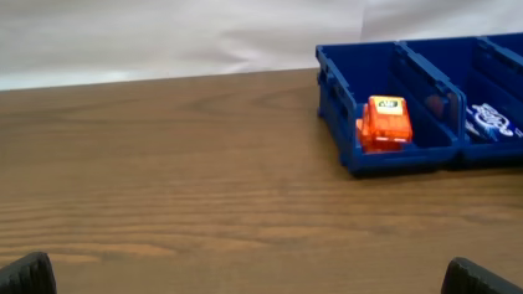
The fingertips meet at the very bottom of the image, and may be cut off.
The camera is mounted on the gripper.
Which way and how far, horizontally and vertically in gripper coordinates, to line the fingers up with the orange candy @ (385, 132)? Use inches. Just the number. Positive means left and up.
-4.8, -3.9
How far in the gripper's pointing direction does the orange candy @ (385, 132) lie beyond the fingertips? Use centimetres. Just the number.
28.6
